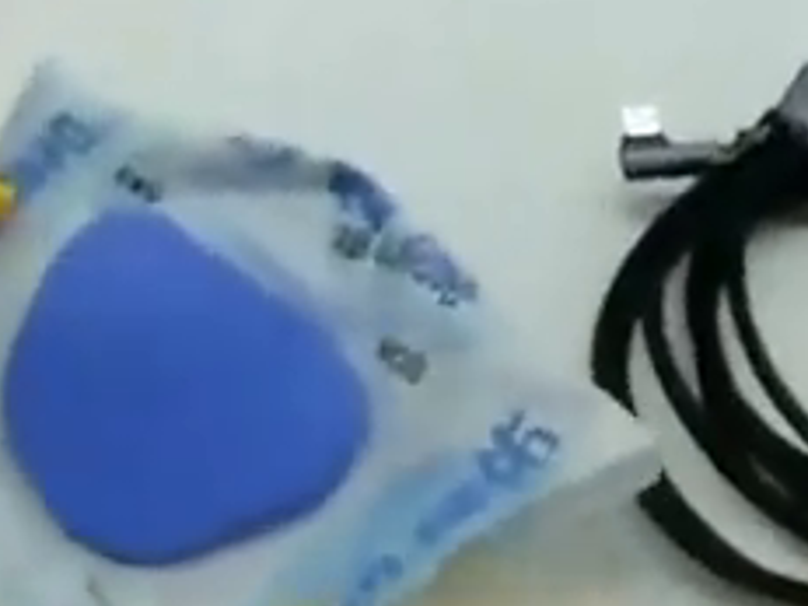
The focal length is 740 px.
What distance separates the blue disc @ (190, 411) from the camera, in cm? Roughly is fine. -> about 16 centimetres
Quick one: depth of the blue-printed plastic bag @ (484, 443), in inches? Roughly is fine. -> about 5 inches
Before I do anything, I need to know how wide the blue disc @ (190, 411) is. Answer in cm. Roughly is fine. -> about 7 centimetres
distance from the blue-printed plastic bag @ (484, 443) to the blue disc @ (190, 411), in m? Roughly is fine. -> about 0.07 metres
